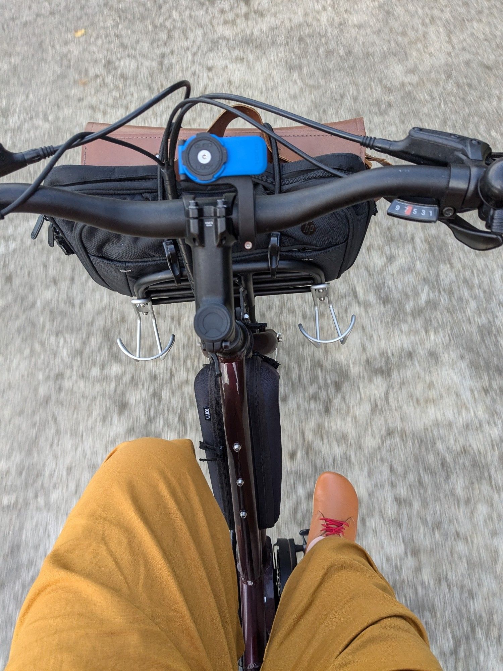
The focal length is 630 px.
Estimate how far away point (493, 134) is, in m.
1.563
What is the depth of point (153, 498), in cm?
83.6
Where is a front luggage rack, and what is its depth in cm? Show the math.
Pixel: (242, 272)
Endpoints: (131, 302), (328, 288)
Span in the image = sqrt((328 - 131)**2 + (302 - 288)**2) = 197 px
True span ~ 30.1 cm
Distance from the camera = focal length * true span / span in the image = 630 * 30.1 / 197 = 96.3 cm
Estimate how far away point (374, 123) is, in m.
1.588
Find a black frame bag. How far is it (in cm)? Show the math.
Pixel: (259, 436)
Endpoints: (246, 360), (261, 528)
Span in the image = sqrt((261 - 246)**2 + (528 - 360)**2) = 169 px
True span ~ 24.9 cm
Distance from the camera = focal length * true span / span in the image = 630 * 24.9 / 169 = 92.8 cm
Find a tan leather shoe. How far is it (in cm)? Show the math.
Pixel: (333, 508)
Endpoints: (328, 535), (338, 473)
Span in the image = sqrt((338 - 328)**2 + (535 - 473)**2) = 63 px
True span ~ 11.9 cm
Distance from the camera = focal length * true span / span in the image = 630 * 11.9 / 63 = 119.0 cm
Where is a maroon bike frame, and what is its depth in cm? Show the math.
Pixel: (245, 504)
Endpoints: (237, 354), (256, 668)
Span in the image = sqrt((256 - 237)**2 + (668 - 354)**2) = 315 px
True span ~ 44.2 cm
Distance from the camera = focal length * true span / span in the image = 630 * 44.2 / 315 = 88.4 cm
